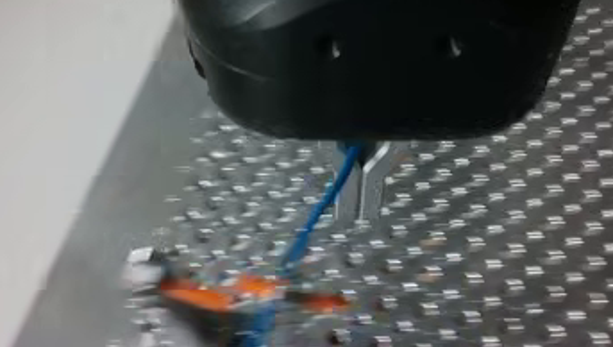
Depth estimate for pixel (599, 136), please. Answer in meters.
0.316
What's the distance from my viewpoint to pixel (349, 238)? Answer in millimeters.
287
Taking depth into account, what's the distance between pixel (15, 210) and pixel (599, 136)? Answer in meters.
0.338
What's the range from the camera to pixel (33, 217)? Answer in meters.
0.307
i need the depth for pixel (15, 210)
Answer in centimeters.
31.1
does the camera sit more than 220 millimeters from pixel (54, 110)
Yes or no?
yes
